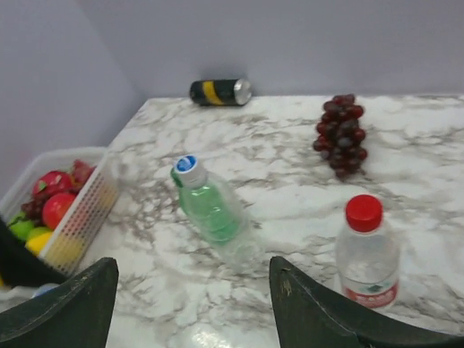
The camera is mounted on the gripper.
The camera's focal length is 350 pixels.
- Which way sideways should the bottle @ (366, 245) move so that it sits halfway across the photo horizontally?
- left
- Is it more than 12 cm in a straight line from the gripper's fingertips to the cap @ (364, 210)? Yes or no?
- yes
